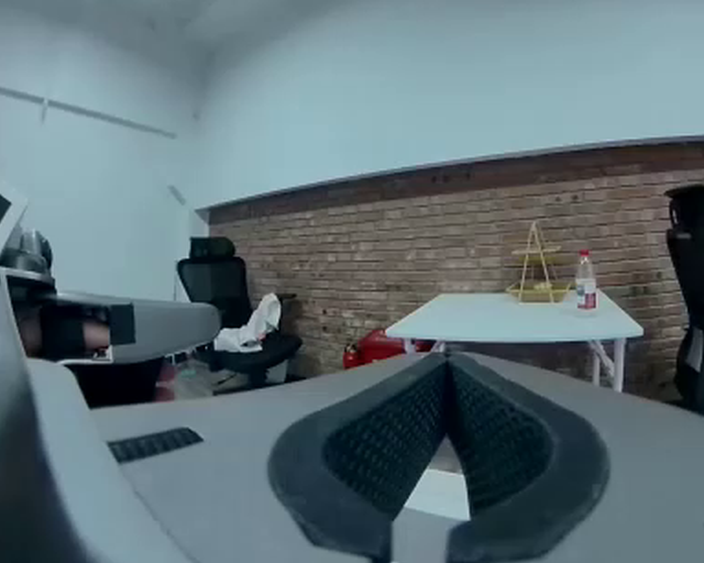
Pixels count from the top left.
(1) Give an estimate of the distance between point (312, 0) and the desk at (519, 318). Use inches. Leave out the unit.
Solution: 101.2
(2) how far is it point (591, 105) to point (253, 211)
Use inches. Leave out the unit.
Solution: 94.1
(3) Tell me which of point (253, 211) and point (585, 215) sits nearer to the lens.
Solution: point (585, 215)
(4) How far is the desk at (519, 318) from where the picture was taken (inches)? Leave out the unit.
Solution: 33.1
(5) What distance separates point (303, 264) from the camera (inches)? Leave out the unit.
Solution: 79.1
(6) Tell me the distance between point (484, 65) and point (585, 215). Use inches. Leave out the unit.
Solution: 35.6
(7) How far into the scene is point (682, 173), counting from the camera (inches)? Leave out the unit.
Solution: 23.7
(8) Looking at this photo, what's the depth of point (484, 65) (inches)? Leave out the unit.
Solution: 38.1
